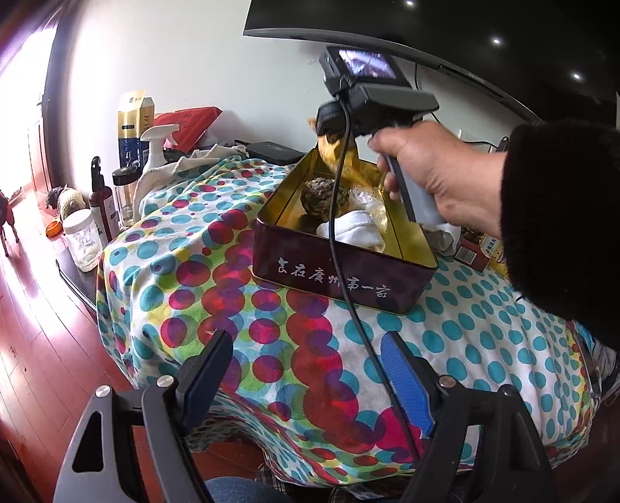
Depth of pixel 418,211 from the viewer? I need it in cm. ~17.6cm
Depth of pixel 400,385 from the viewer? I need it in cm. ~8.7cm
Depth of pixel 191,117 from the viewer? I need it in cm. ~46.6cm
